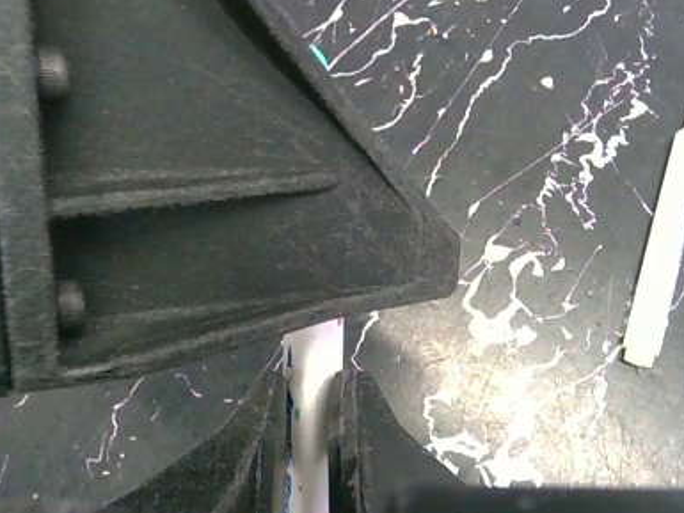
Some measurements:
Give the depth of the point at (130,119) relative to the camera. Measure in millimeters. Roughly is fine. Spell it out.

ninety-nine millimetres

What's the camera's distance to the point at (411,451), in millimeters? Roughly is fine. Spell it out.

ninety-five millimetres

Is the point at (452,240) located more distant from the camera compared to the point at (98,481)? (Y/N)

N

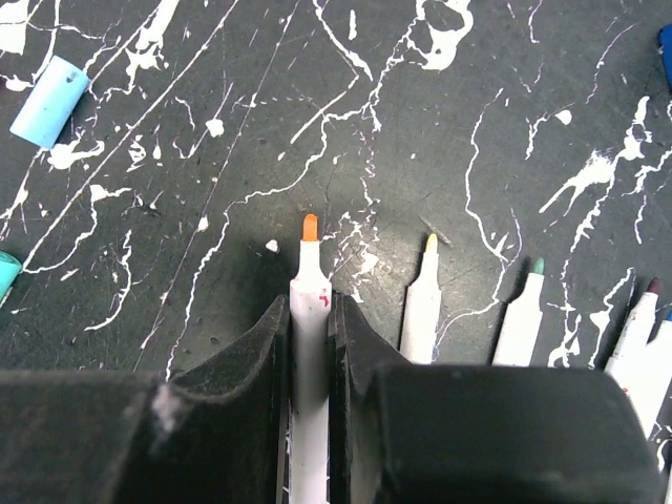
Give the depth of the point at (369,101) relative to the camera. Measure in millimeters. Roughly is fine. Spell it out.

one hundred fifty-seven millimetres

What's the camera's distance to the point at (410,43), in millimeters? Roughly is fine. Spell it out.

one hundred fifty-seven millimetres

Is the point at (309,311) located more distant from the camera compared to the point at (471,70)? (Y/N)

N

